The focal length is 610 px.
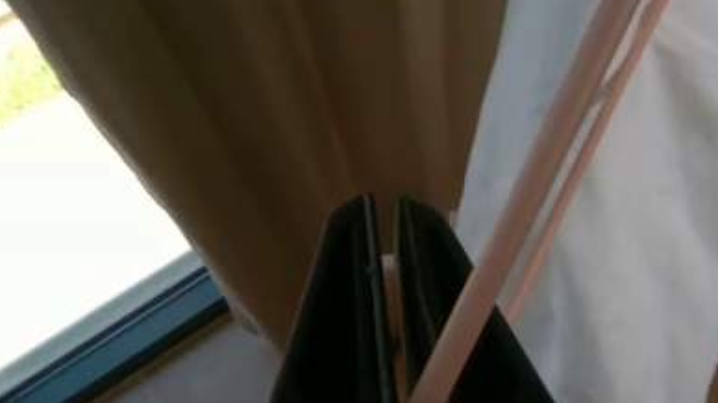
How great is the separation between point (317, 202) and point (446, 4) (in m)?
0.36

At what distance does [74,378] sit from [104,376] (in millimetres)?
73

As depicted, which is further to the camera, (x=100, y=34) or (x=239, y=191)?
(x=239, y=191)

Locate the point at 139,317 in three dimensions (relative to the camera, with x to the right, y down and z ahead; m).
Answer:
(-0.501, 0.266, 1.351)

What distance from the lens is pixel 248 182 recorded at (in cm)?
95.8

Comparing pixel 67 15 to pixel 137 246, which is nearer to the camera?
pixel 67 15

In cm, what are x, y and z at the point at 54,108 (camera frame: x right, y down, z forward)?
(-52.7, -16.1, 104.3)

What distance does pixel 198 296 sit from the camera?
4.454 feet

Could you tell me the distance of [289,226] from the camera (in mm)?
1050

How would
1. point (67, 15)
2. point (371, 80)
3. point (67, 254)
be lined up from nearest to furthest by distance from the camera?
point (67, 15) → point (371, 80) → point (67, 254)

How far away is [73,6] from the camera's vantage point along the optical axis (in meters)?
0.64

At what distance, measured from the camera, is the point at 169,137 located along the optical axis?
31.43 inches

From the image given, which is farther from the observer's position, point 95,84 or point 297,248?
point 297,248

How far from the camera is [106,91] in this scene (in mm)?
703

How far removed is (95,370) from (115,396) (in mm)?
73

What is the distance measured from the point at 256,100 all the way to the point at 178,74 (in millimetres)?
107

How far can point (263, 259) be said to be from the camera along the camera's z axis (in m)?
1.05

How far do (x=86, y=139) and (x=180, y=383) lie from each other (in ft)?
1.81

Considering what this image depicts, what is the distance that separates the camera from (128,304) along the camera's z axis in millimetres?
1353

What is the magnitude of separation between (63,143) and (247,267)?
41.8cm

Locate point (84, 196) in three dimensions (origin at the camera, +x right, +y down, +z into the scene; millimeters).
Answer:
(-546, -8, 1188)

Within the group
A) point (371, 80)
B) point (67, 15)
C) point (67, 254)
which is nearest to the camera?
point (67, 15)

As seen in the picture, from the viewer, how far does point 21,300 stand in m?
1.25
